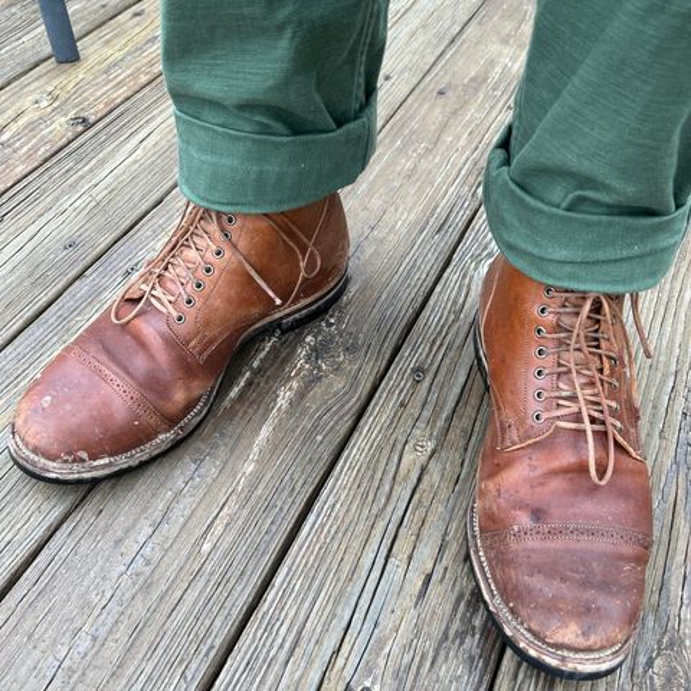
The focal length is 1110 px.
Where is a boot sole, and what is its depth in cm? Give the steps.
Pixel: (504, 615)
Edges: (475, 318), (562, 678)
Apparent size = √((562 - 475)² + (678 - 318)²) = 370 px
Actual size ≈ 22.8 cm
Depth = focal length × actual size / apparent size = 1110 × 22.8 / 370 = 68.4 cm
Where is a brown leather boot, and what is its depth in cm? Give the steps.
Pixel: (560, 475)
Edges: (546, 285), (572, 677)
Apparent size = √((572 - 546)² + (677 - 285)²) = 393 px
Actual size ≈ 25.8 cm
Depth = focal length × actual size / apparent size = 1110 × 25.8 / 393 = 72.9 cm
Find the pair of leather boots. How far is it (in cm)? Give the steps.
Pixel: (524, 462)
Edges: (101, 315), (649, 510)
Apparent size = √((649 - 101)² + (510 - 315)²) = 582 px
Actual size ≈ 40.0 cm
Depth = focal length × actual size / apparent size = 1110 × 40.0 / 582 = 76.3 cm
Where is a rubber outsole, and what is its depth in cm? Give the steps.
Pixel: (484, 585)
Edges: (475, 320), (544, 671)
Apparent size = √((544 - 475)² + (671 - 320)²) = 358 px
Actual size ≈ 22.6 cm
Depth = focal length × actual size / apparent size = 1110 × 22.6 / 358 = 70.1 cm
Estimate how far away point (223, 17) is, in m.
0.695
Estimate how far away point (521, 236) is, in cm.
72.0
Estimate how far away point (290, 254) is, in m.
0.832
